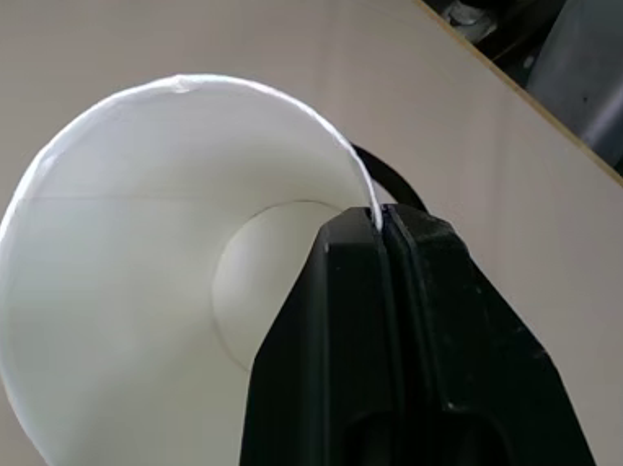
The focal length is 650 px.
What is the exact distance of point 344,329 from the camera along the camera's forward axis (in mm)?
66

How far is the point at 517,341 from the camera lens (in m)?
0.066

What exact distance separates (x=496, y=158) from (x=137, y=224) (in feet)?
0.670

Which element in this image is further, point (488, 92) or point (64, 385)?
point (488, 92)

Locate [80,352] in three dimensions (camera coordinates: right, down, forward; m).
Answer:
(-0.043, 0.022, 0.122)

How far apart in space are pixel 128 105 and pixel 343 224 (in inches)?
1.73

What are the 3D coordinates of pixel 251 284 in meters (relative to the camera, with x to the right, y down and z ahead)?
(-0.015, 0.013, 0.169)

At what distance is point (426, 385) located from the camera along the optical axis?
0.062 metres

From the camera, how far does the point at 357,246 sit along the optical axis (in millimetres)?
78

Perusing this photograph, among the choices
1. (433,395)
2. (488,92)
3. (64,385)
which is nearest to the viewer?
(433,395)

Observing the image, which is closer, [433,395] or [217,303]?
[433,395]

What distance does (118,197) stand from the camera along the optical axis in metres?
0.124

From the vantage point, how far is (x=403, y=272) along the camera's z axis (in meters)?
0.075

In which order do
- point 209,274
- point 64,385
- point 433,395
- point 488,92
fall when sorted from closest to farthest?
point 433,395 → point 64,385 → point 209,274 → point 488,92

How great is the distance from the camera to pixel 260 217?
167mm

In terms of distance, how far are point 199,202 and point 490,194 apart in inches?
7.08

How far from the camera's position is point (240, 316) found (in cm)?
16.8

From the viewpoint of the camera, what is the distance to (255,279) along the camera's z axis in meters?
0.169

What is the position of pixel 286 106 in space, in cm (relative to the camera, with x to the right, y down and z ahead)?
(-0.4, -2.0, 9.9)

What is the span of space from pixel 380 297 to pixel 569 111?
1.372ft

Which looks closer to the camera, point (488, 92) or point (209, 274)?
point (209, 274)
